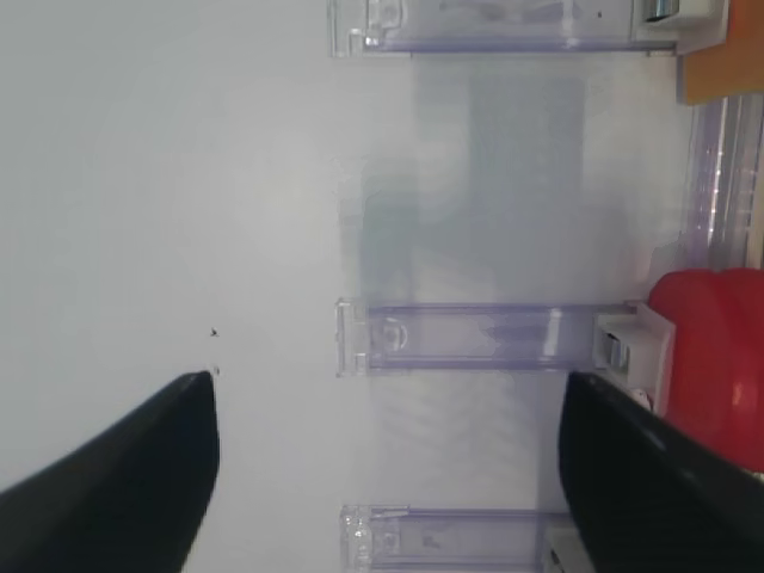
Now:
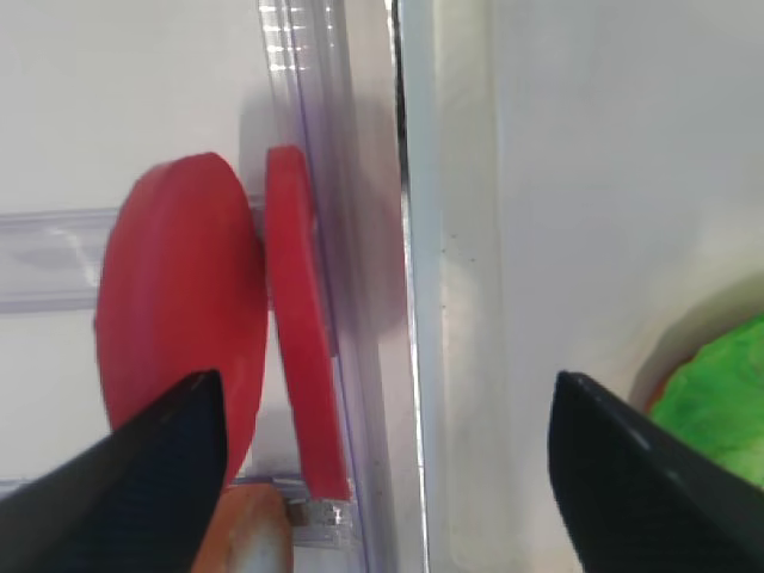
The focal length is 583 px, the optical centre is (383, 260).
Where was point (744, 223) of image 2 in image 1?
out of view
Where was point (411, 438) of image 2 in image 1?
hidden
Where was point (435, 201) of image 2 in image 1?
out of view
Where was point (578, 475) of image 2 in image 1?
on the gripper
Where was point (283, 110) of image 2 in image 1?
[686, 250]
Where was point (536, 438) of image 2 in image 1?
out of view
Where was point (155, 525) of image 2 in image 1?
on the gripper
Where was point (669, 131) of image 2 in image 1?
out of view
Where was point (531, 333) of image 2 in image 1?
out of view
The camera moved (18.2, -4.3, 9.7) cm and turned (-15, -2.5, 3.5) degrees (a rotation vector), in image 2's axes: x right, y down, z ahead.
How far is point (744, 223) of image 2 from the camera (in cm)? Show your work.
In image 1: out of view, so can't triangulate
Depth ≈ 17.0 cm
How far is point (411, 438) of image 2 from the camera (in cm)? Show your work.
In image 1: hidden, so can't triangulate
Depth ≈ 21.7 cm
